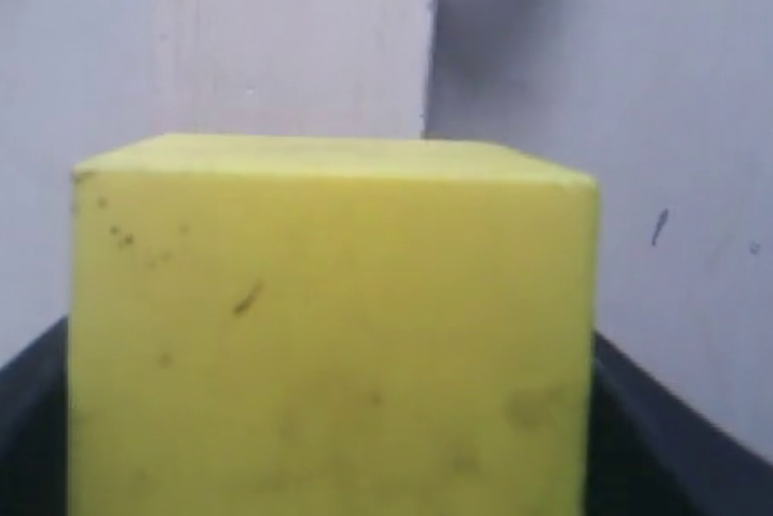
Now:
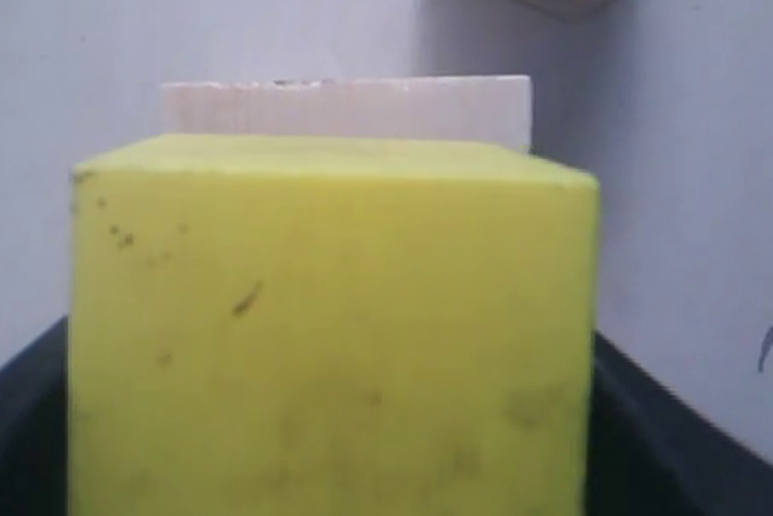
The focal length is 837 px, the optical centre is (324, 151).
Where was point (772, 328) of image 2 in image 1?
[666, 211]
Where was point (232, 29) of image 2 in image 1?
out of view
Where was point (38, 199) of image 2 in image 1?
[79, 48]
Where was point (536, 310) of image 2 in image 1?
moved
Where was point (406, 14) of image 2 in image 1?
out of view
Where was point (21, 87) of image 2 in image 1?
out of view
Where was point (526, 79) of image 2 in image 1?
out of view
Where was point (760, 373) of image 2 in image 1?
[647, 247]
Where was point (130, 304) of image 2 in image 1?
moved
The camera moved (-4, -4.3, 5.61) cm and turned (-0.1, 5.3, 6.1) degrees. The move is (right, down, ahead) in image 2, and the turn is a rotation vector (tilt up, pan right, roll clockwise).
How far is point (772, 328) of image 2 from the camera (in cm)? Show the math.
Match in image 1: (666, 211)
Lens distortion: small
With the camera's turn undone = (666, 211) rotated by (0.1, -5.3, -6.1) degrees = (583, 176)
Parallax in x = 583 − 772 = -189 px
Pixels from centre = 583 − 324 = 259 px
Depth = (focal length × move right − pixels from centre × move ahead) ÷ parallax = (837 × (-4) − 259 × 5.61) ÷ (-189) = (-3348 − 1452.99) ÷ (-189) = -4800.99 ÷ (-189) = 25.4 cm
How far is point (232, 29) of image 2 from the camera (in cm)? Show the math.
Match in image 1: out of view, so can't triangulate
Depth by eye ≈ 25.7 cm
